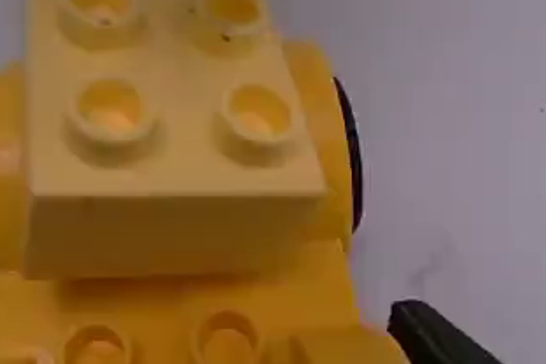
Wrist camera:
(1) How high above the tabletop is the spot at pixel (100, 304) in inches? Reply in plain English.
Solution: Measured up from the tabletop, the spot at pixel (100, 304) is at 0.9 inches.
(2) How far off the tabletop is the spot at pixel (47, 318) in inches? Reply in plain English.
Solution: Relative to the tabletop, the height of the spot at pixel (47, 318) is 0.9 inches.
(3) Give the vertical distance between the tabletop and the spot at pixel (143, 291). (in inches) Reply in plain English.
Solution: Measured up from the tabletop, the spot at pixel (143, 291) is at 0.9 inches.
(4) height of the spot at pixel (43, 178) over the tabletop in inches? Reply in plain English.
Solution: The spot at pixel (43, 178) is 1.9 inches above the tabletop.
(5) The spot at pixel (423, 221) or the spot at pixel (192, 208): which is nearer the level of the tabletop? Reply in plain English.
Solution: The one that's lower is the spot at pixel (423, 221).
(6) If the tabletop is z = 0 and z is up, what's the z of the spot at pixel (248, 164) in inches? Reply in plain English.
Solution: The spot at pixel (248, 164) is 1.7 inches above the tabletop.
